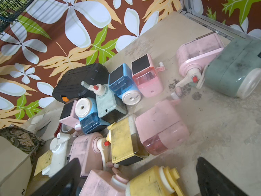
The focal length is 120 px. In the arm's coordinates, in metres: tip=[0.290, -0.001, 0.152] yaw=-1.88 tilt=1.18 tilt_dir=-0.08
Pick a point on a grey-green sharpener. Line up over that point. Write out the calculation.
Grey-green sharpener: at (233, 71)
Spot straight below the gripper: (173, 178)
Error right in the picture ≈ 0.122 m
Error up in the picture ≈ 0.126 m
Picture right, in the arm's axes = (cos(yaw), sin(yaw)) = (cos(-1.88), sin(-1.88)) = (-0.304, -0.953)
Picture up, in the arm's axes = (-sin(yaw), cos(yaw)) = (0.953, -0.304)
Move = error right · picture right + error up · picture up = 0.122 · (-0.304, -0.953) + 0.126 · (0.953, -0.304) = (0.083, -0.155) m
Target = tip + move = (0.290, -0.001) + (0.083, -0.155) = (0.373, -0.156) m
Length of the move = √(0.083² + (-0.155)²) = 0.176 m
Lined up already (within 0.02 m)? 0.176 ≥ 0.02, so no
